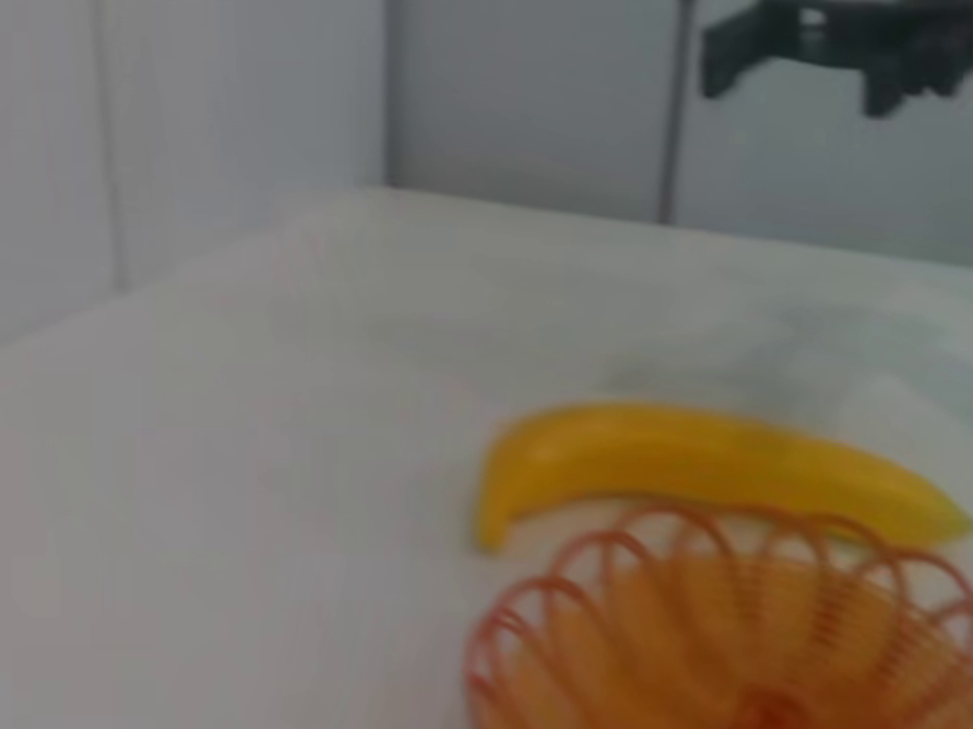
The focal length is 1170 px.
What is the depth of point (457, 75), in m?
0.994
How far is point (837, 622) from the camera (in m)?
0.366
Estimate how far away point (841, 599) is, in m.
0.370
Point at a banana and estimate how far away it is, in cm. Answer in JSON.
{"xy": [707, 465], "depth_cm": 47.5}
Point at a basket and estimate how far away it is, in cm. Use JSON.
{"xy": [745, 630], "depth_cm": 36.8}
